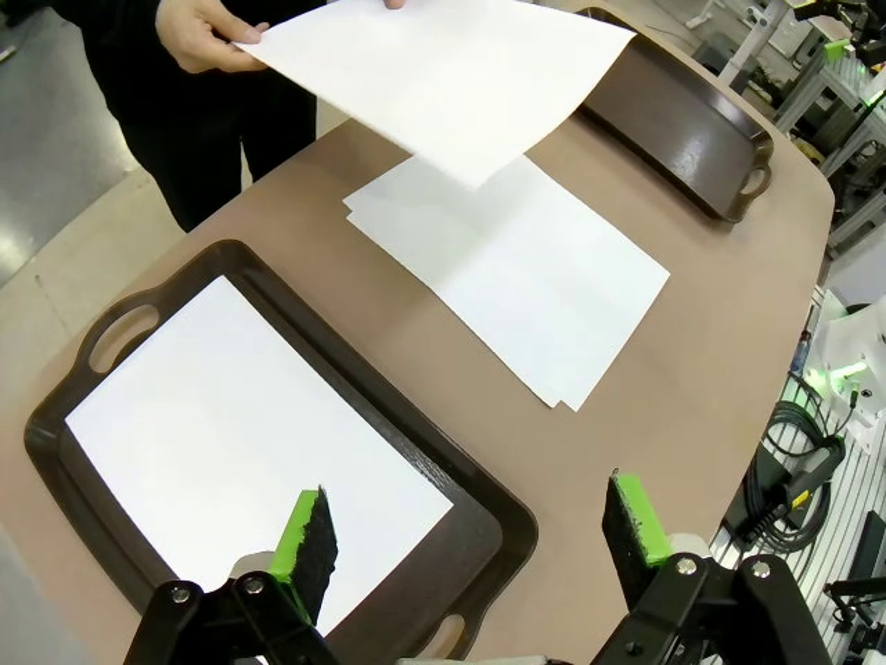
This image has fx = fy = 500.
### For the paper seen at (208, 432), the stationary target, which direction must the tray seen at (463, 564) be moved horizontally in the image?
left

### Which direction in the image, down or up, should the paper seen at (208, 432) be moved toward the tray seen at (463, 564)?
down

